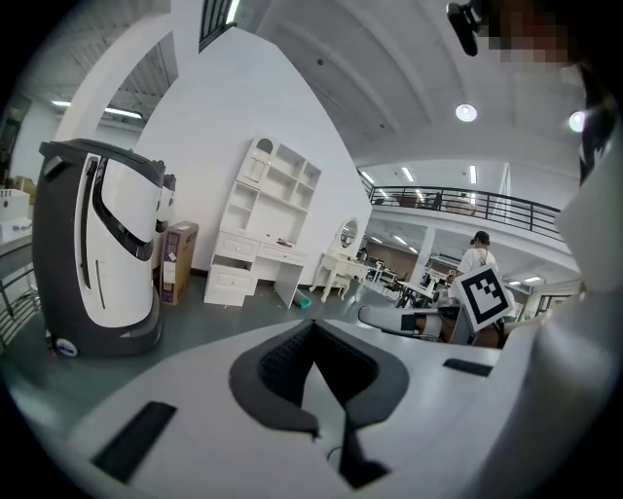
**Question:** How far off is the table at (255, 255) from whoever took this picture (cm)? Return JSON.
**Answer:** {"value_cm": 138.0}

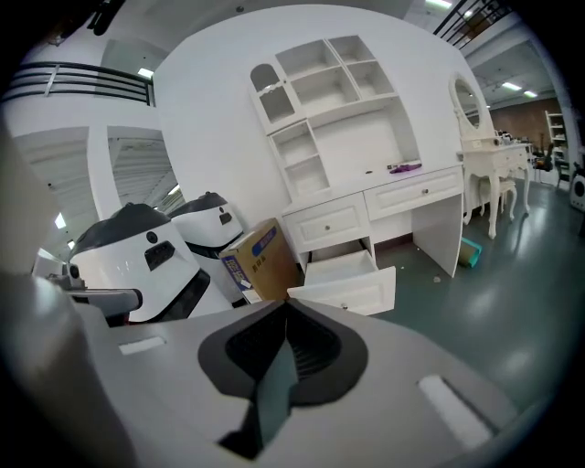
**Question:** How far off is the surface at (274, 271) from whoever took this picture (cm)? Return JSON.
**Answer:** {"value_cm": 95.6}

